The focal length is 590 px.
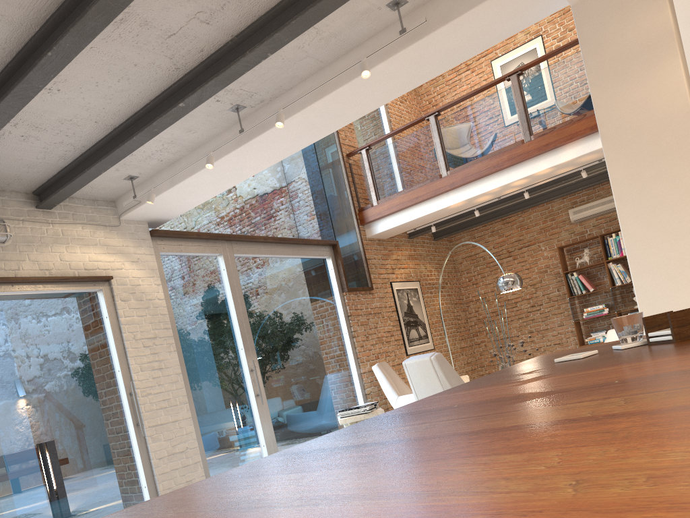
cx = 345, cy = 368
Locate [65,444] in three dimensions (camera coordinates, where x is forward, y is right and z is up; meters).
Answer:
(4.85, -2.31, -0.63)

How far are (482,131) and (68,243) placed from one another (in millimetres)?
5249

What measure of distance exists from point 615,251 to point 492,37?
6.41 metres

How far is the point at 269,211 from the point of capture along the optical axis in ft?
26.7

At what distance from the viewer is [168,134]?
4.42 meters

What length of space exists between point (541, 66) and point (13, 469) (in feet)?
32.0

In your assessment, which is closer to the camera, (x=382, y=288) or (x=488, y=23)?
(x=488, y=23)

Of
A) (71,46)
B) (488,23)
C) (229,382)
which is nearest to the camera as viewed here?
(71,46)

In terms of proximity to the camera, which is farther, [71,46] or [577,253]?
[577,253]

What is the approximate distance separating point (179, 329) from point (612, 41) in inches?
173

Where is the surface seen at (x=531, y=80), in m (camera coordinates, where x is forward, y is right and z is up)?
(7.15, 2.27, 3.50)

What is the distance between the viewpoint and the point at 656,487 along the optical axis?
42cm

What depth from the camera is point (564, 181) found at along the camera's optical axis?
27.2 feet

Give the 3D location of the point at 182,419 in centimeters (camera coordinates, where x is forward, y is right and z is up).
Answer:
(568, -157, -49)

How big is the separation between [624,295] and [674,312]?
8.81 metres

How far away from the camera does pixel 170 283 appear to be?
19.6ft

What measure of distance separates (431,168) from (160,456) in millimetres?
5294

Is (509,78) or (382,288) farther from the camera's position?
(382,288)

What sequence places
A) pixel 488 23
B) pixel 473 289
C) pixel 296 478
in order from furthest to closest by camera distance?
pixel 473 289 → pixel 488 23 → pixel 296 478

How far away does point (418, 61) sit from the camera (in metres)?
3.79

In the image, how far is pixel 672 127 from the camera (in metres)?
3.09

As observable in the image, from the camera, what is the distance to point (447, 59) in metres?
3.85

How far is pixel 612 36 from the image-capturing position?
3201 mm
